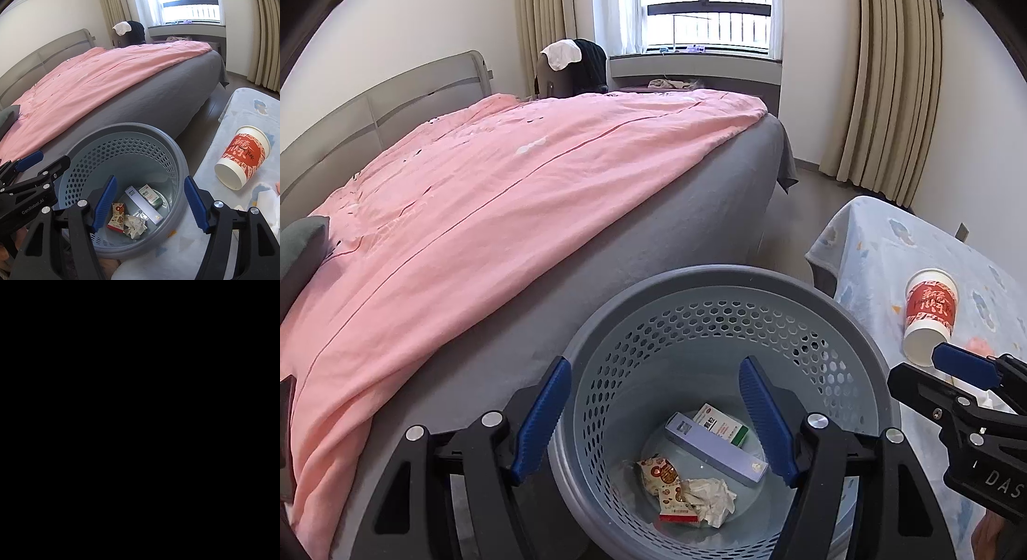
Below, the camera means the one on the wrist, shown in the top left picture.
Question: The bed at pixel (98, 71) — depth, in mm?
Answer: 449 mm

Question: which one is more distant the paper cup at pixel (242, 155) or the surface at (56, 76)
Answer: The surface at (56, 76)

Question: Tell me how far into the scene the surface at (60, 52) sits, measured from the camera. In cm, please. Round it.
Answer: 146 cm

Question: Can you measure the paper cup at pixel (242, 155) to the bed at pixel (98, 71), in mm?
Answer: 518 mm

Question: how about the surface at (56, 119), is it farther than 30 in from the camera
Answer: Nope

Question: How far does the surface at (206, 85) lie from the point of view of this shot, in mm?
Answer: 655 mm

